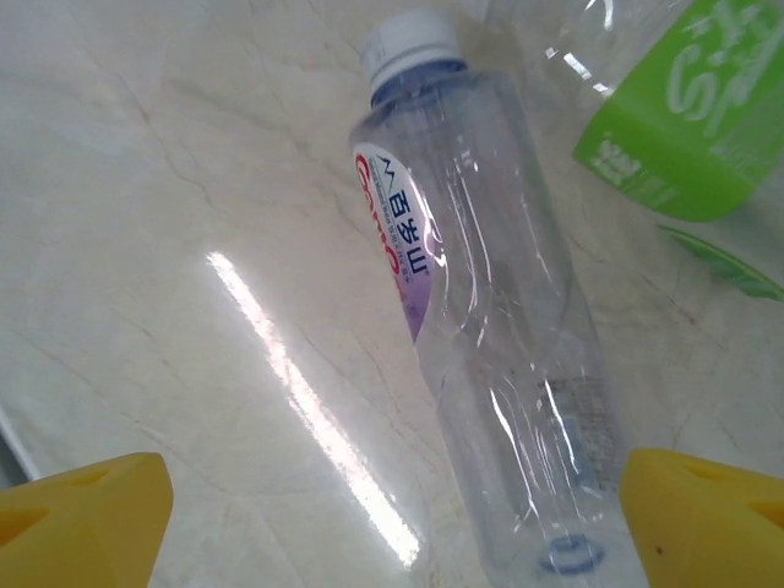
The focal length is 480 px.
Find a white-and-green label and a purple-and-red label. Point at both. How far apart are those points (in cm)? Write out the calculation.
White-and-green label: at (687, 137), depth ~ 11.3 cm
Purple-and-red label: at (396, 205), depth ~ 13.7 cm
Gap in the image plane ~ 7.0 cm
Depth gap = 13.7 - 11.3 = 2.4 cm
Straight-line distance = sqrt(gap in the image plane**2 + depth gap**2) = sqrt(7.0**2 + 2.4**2) = 7.4 cm
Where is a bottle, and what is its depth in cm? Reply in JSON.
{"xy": [447, 170], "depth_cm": 13.6}
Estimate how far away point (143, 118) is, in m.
0.21
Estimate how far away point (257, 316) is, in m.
0.20
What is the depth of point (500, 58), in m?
0.18
